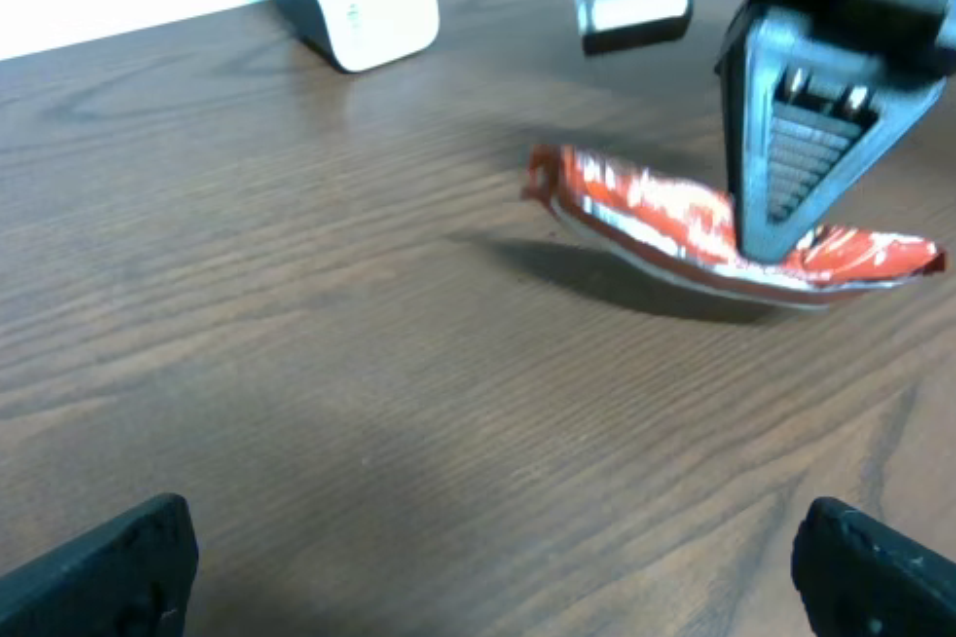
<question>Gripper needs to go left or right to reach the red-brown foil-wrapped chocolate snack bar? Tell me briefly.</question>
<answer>Right.</answer>
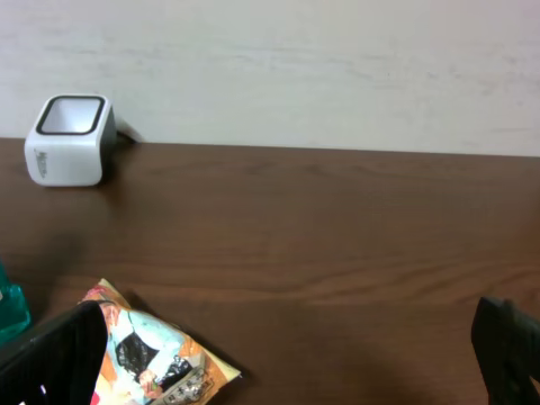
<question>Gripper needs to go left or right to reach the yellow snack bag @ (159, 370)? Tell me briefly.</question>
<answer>Left.</answer>
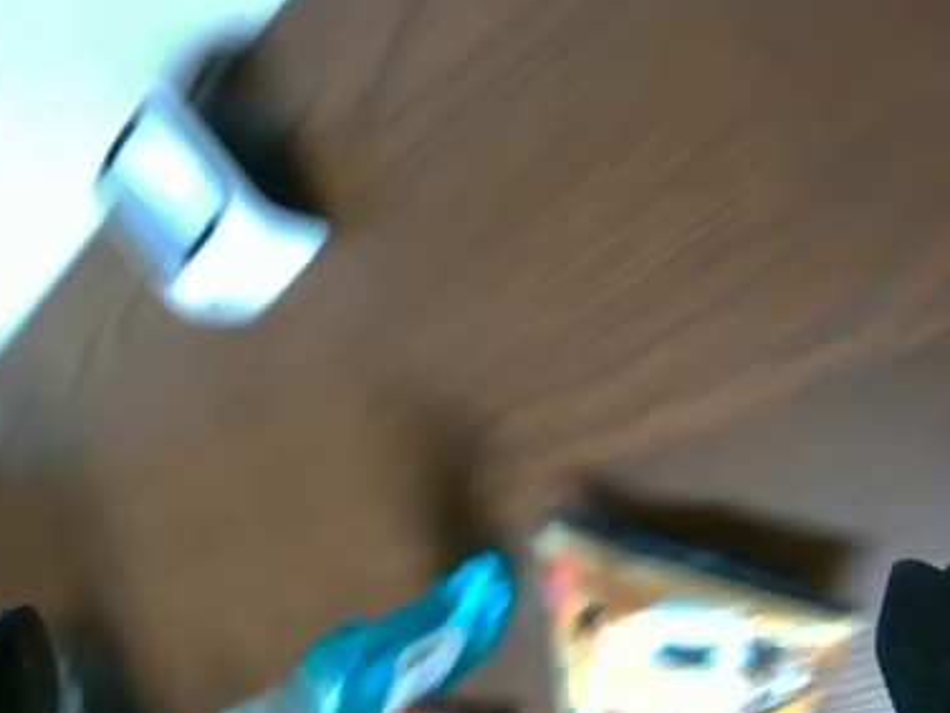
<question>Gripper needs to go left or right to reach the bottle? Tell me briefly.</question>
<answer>Left.</answer>
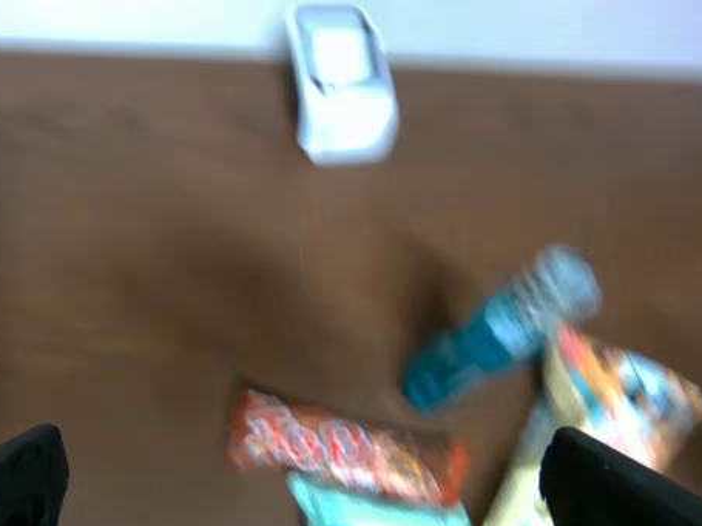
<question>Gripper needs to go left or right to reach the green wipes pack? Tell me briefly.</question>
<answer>Right.</answer>
